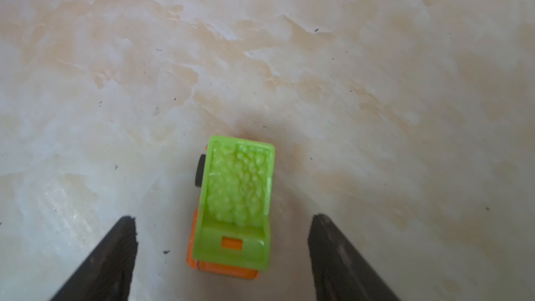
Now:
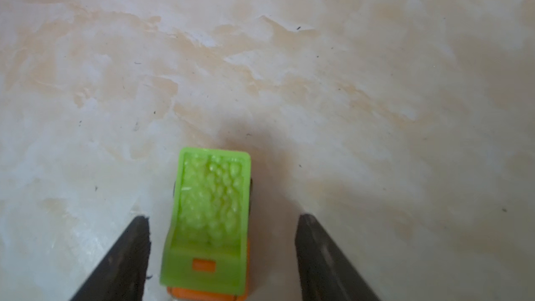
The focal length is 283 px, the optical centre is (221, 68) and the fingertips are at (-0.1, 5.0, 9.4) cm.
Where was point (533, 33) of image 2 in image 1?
[527, 55]
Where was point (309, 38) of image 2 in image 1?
[326, 41]
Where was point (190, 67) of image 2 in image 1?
[211, 58]
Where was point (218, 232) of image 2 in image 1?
[243, 215]
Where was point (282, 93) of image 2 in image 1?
[298, 90]
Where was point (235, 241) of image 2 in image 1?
[258, 223]
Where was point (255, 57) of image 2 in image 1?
[273, 54]
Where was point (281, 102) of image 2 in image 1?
[296, 99]
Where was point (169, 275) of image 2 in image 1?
[200, 250]
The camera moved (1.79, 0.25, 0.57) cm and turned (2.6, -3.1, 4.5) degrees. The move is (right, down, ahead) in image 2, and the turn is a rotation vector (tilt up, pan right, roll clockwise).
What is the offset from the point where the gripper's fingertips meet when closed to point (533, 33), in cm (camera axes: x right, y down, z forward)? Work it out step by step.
In image 1: (527, 55)
Lens distortion: small
Without the rotation = (527, 55) rotated by (-2.6, 3.1, -4.5) degrees = (560, 41)
Parallax in x = 560 − 533 = 27 px
Pixels from centre = 560 − 221 = 339 px
Depth = (focal length × move right − pixels from centre × move ahead) / parallax = (283 × 1.79 − 339 × 0.57) / 27 = (506.57 − 193.23) / 27 = 313.34 / 27 = 11.6 cm
Right of the camera = (x − centre x) × depth / focal length = (533 − 221) × 11.6 / 283 = 12.8 cm
Down from the camera = (y − centre y) × depth / focal length = (33 − 68) × 11.6 / 283 = -1.4 cm
From the fingertips = (right, down, depth) − fingertips = (12.8, -1.4, 11.6) − (-0.1, 5.0, 9.4) = (12.9, -6.4, 2.2) cm
Would closing now pinch that exact spot? no
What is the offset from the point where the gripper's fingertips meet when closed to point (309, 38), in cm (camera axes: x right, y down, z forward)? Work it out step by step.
In image 1: (326, 41)
Lens distortion: small
Without the rotation = (326, 41) rotated by (-2.6, 3.1, -4.5) degrees = (341, 45)
Parallax in x = 341 − 309 = 32 px
Pixels from centre = 341 − 221 = 120 px
Depth = (focal length × move right − pixels from centre × move ahead) / parallax = (283 × 1.79 − 120 × 0.57) / 32 = (506.57 − 68.4) / 32 = 438.17 / 32 = 13.7 cm
Right of the camera ≈ 4.2 cm
Down from the camera ≈ -1.3 cm
From the fingertips = (right, down, depth) − fingertips = (4.2, -1.3, 13.7) − (-0.1, 5.0, 9.4) = (4.3, -6.3, 4.3) cm
Would closing now pinch that exact spot? no
